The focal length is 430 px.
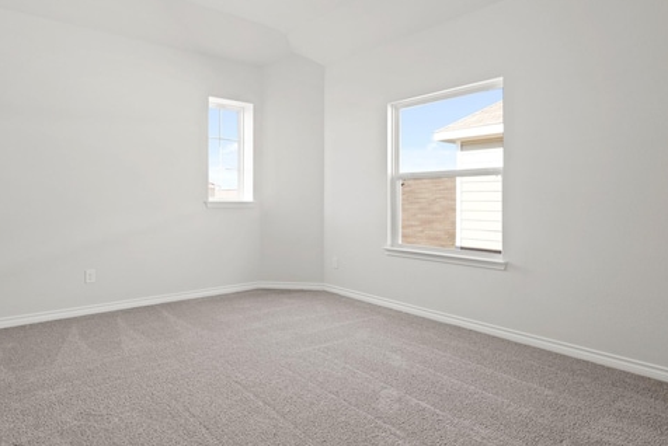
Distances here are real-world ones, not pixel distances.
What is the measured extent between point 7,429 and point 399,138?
3.60 metres

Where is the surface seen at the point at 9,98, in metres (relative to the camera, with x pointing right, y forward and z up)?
(-2.64, 3.22, 1.01)

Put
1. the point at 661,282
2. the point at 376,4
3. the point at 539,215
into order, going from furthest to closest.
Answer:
the point at 376,4, the point at 539,215, the point at 661,282

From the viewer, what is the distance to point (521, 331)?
129 inches

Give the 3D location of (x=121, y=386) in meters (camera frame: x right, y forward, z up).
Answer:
(-1.19, 2.34, -0.91)

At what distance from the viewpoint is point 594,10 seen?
2.83m

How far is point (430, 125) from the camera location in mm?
3924

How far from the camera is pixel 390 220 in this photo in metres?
4.24

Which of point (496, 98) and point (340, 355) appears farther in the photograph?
point (496, 98)

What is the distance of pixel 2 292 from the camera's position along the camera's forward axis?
328 cm

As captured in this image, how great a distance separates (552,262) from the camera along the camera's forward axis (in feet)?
10.2

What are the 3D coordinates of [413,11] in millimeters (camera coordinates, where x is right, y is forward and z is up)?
(678, 3651, 1831)

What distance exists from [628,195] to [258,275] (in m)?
3.62

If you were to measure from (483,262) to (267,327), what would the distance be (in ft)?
5.92

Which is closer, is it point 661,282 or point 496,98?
point 661,282

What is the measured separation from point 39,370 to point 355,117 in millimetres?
3449

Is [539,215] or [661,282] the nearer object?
[661,282]

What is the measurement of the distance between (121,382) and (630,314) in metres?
3.07

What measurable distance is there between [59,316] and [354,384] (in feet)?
8.96

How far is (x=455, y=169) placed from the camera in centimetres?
377

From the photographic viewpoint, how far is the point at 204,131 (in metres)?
4.47

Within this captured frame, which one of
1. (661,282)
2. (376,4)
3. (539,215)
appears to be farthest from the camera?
(376,4)

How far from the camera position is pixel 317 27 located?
4.24 m
